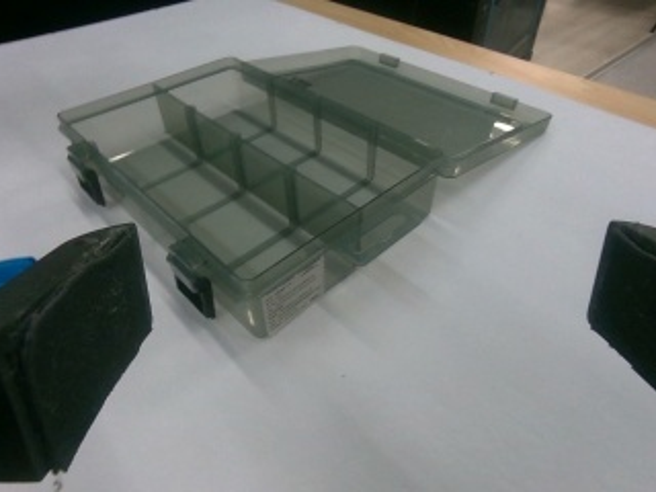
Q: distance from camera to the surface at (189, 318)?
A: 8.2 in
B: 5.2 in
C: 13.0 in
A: A
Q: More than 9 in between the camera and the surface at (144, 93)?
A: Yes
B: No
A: A
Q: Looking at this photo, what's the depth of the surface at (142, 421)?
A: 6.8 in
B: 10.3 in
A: A
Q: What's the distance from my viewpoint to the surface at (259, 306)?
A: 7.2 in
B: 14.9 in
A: A
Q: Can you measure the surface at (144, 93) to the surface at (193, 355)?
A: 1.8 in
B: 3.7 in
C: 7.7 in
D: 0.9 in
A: C
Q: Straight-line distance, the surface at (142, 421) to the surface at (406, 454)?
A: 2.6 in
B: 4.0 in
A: B
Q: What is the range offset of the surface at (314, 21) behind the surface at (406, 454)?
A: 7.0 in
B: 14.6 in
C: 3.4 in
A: B
